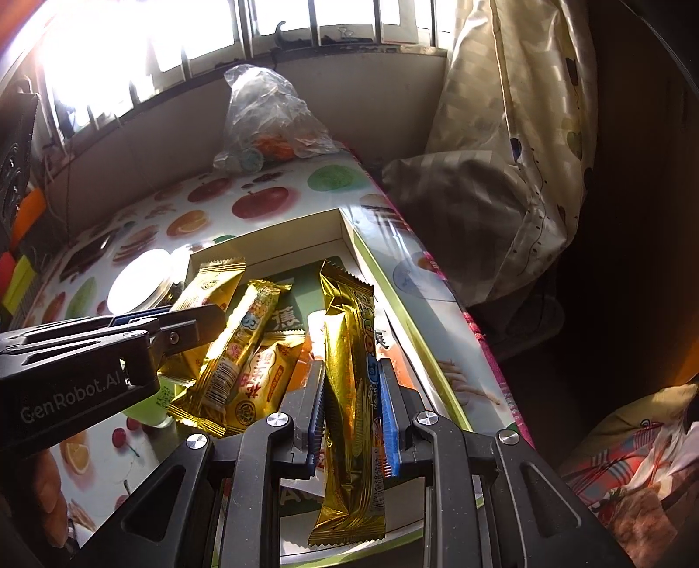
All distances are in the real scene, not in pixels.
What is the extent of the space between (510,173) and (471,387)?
443 millimetres

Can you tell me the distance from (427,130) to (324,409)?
669mm

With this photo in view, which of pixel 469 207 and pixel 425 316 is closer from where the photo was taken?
pixel 425 316

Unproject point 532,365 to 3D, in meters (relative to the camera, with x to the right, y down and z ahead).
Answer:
(0.494, 0.181, 0.581)

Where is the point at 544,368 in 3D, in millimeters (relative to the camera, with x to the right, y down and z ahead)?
(530, 192, 569)

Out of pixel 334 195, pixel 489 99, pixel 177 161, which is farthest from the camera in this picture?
pixel 177 161

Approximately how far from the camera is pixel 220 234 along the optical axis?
11.64 inches

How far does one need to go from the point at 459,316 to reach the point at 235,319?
16.0cm

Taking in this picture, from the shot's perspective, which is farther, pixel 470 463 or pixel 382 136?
pixel 382 136

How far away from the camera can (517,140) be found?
0.331m

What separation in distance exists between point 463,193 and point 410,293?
0.355 meters

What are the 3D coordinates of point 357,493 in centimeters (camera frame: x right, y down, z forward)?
(0.4, 7.4, 8.2)

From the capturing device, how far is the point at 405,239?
0.836ft

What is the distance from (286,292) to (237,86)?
370mm

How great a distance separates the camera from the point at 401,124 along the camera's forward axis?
0.530m

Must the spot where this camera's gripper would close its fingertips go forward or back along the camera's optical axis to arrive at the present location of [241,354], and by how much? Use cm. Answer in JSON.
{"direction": "forward", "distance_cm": 2.6}

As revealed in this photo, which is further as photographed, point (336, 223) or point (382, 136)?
point (382, 136)

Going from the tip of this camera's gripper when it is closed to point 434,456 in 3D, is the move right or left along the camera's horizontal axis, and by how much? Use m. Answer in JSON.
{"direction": "right", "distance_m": 0.022}

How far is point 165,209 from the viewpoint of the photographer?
1.257 feet

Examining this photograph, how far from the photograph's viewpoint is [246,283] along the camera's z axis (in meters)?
0.229

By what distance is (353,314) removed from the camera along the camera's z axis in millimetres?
122

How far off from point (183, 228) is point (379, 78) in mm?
501

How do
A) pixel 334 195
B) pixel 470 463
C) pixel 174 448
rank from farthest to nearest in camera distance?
pixel 334 195 → pixel 174 448 → pixel 470 463

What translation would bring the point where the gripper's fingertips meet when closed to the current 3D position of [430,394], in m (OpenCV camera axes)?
(0.046, 0.019, 0.014)

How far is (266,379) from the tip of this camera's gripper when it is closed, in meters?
0.051

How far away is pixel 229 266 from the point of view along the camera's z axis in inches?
5.91

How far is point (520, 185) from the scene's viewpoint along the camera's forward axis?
39.7 centimetres
